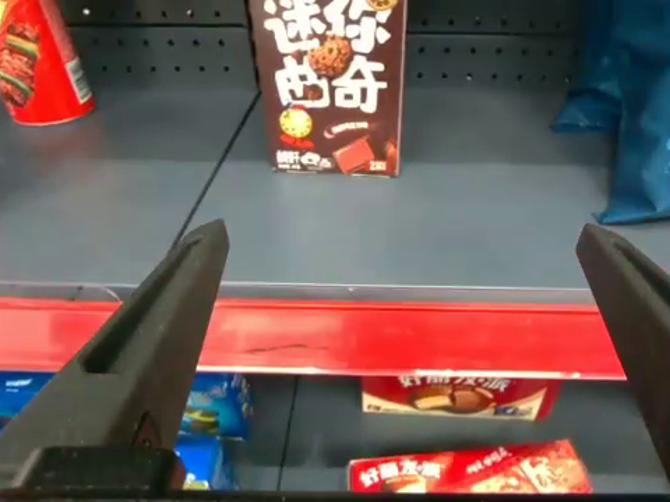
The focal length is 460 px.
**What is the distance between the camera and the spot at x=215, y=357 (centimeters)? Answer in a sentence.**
Relative to the camera, the spot at x=215, y=357 sits at a depth of 24.8 cm.

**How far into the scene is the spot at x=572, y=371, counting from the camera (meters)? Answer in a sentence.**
Seen from the camera, the spot at x=572, y=371 lies at a depth of 0.230 m.

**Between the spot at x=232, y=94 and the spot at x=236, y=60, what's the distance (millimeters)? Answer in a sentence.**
The straight-line distance between the spot at x=232, y=94 and the spot at x=236, y=60 is 35 mm.

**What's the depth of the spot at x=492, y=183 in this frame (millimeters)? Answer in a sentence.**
The spot at x=492, y=183 has a depth from the camera of 319 mm.

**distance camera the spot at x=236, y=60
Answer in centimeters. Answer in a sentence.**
The camera sees the spot at x=236, y=60 at a depth of 46.4 cm.

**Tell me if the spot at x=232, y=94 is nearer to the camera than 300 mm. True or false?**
False.

